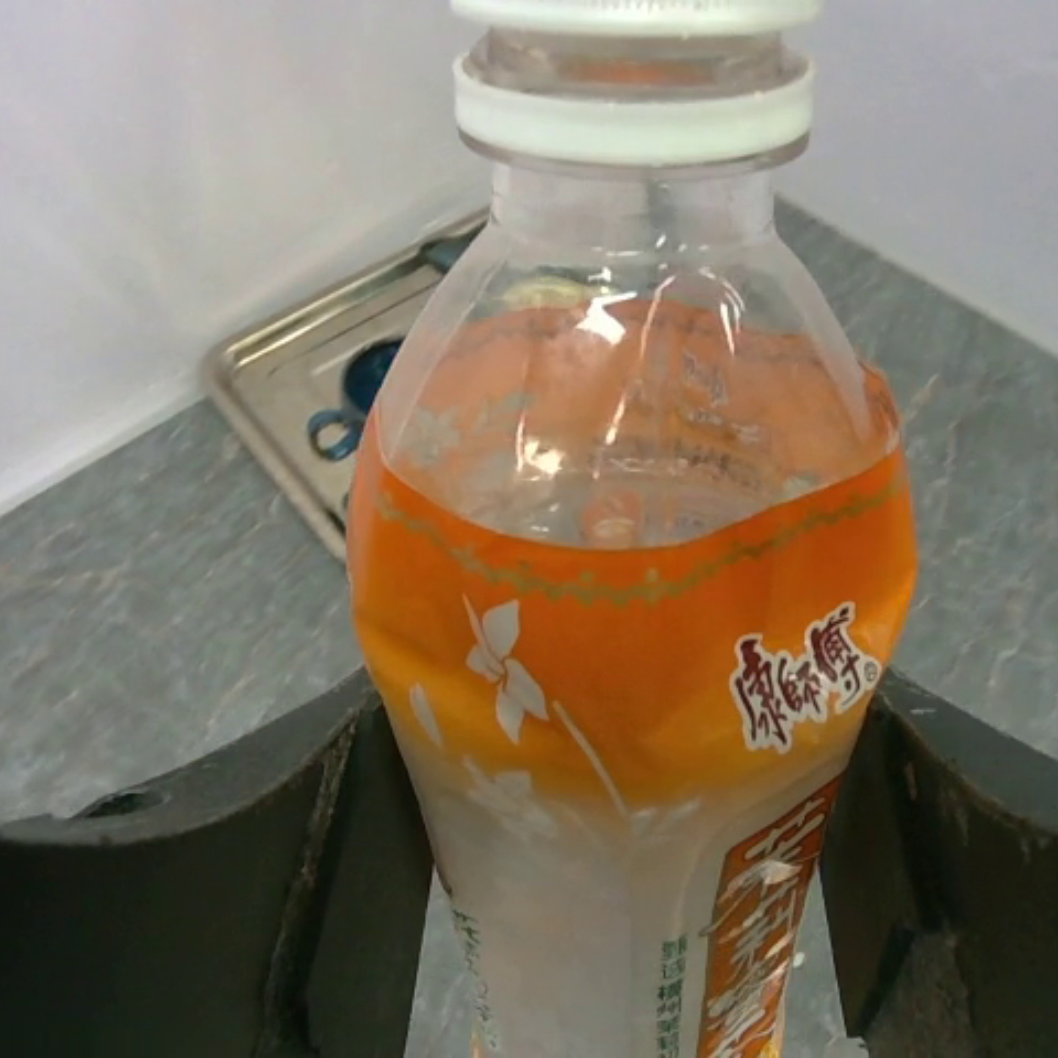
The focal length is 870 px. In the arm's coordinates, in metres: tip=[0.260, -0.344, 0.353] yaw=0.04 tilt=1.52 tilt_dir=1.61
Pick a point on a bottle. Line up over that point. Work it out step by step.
Bottle: pixel (635, 552)
Spot straight below the gripper: (631, 639)
Gap right in the image ≈ 0.002 m
Gap up in the image ≈ -0.029 m (as if seen from straight overhead; perspective puts the point's pixel above the landing spot)
Image right, in the arm's axes = (cos(yaw), sin(yaw)) = (cos(0.04), sin(0.04)) = (0.999, 0.040)
Image up, in the arm's axes = (-sin(yaw), cos(yaw)) = (-0.040, 0.999)
Move = gap right * image right + gap up * image up = 0.002 * (0.999, 0.040) + (-0.029) * (-0.040, 0.999) = (0.003, -0.029) m
Target = tip + move = (0.260, -0.344) + (0.003, -0.029) = (0.263, -0.373) m
Distance to move = sqrt(0.003^2 + (-0.029)^2) = 0.029 m
Already lined up (within 0.02 m)? 0.029 >= 0.02, so no
